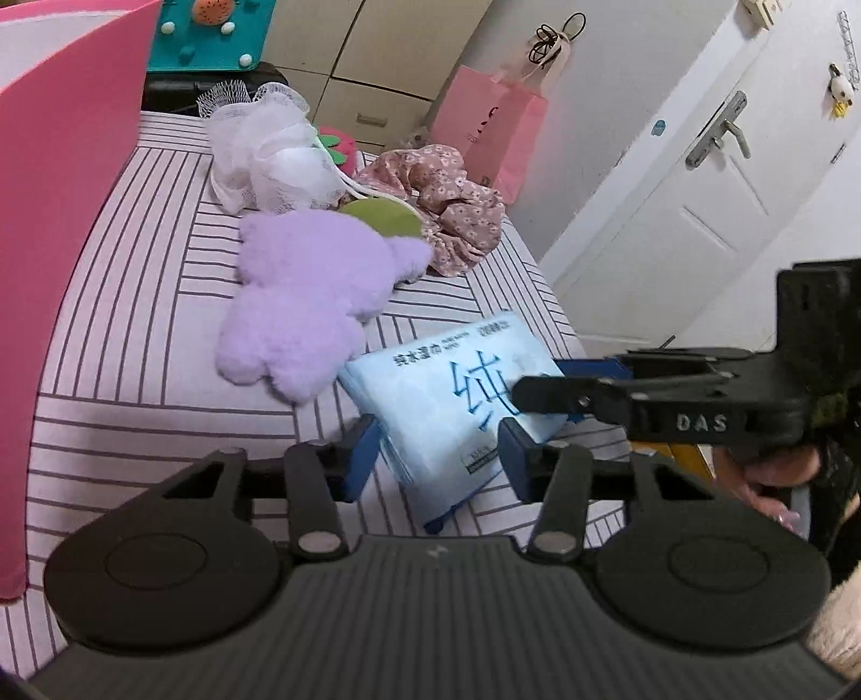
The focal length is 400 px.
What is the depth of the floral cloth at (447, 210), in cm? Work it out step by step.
Physical size ≈ 9.2 cm
Edge pixels: (396, 150), (485, 254)
Size in pixels = √((485 − 396)² + (254 − 150)²) = 137 px
Depth = focal length × physical size ÷ size in pixels = 400 × 9.2 ÷ 137 = 26.9 cm
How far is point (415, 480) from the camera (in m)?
0.156
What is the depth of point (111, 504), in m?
0.094
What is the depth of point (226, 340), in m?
0.142
